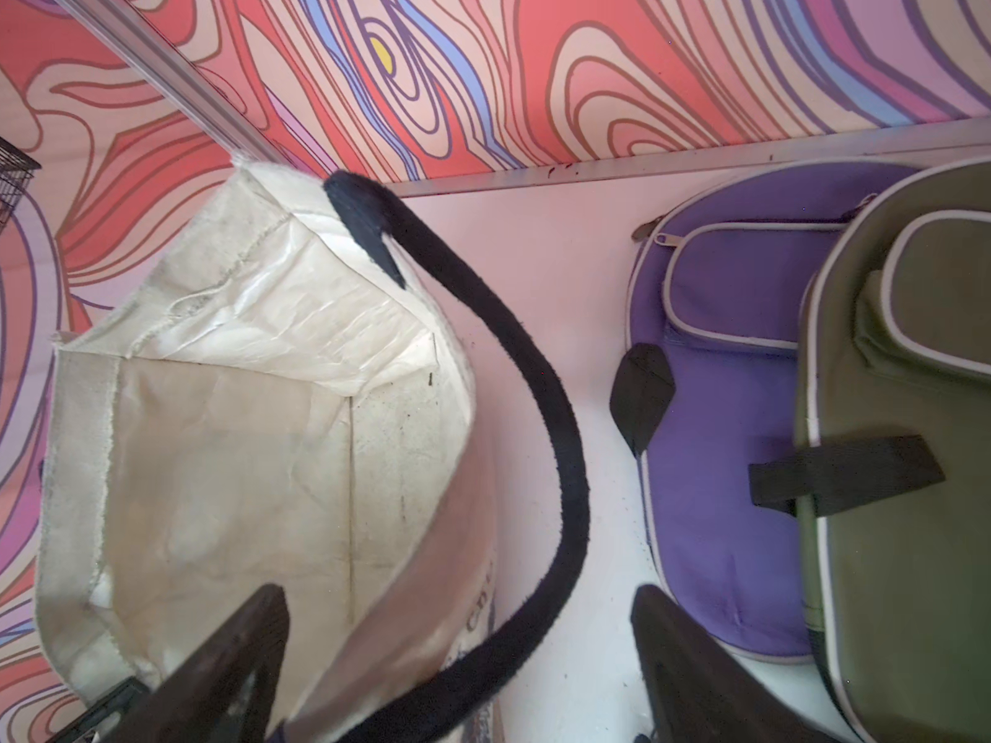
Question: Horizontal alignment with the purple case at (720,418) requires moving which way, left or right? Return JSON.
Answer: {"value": "right"}

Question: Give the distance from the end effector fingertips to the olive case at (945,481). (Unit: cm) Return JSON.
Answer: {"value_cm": 24.5}

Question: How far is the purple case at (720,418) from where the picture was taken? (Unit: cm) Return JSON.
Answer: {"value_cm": 25.6}

